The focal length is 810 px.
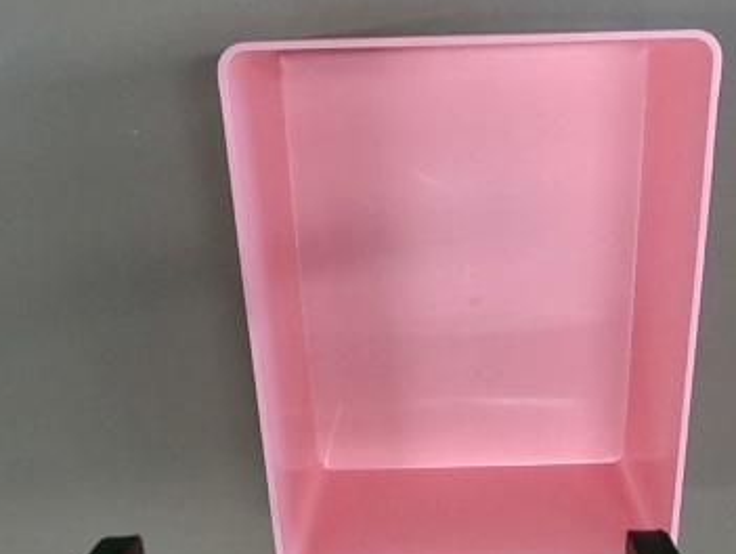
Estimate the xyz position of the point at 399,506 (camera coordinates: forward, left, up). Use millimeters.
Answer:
(554, -22, -155)

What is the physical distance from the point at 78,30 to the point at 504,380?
347 millimetres

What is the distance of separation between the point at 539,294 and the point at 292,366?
0.167 meters

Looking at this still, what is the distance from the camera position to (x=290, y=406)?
0.522 m

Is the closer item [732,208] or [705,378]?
[732,208]

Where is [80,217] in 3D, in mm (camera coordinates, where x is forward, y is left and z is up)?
(534, 182, 39)

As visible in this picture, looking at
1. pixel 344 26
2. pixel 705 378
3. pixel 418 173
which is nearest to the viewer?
pixel 344 26

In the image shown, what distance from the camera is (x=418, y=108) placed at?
0.487 meters

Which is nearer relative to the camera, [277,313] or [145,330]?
[277,313]

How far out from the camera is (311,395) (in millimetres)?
568

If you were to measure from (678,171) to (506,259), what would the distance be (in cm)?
13.0

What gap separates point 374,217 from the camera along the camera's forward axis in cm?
51.7

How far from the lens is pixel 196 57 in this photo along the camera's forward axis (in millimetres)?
487

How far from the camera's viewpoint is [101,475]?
2.001 ft

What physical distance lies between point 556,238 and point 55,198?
0.319 meters

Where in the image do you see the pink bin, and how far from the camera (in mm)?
(466, 311), 536 mm

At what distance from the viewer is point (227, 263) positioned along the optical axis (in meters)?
0.537

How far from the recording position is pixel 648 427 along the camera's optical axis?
505mm
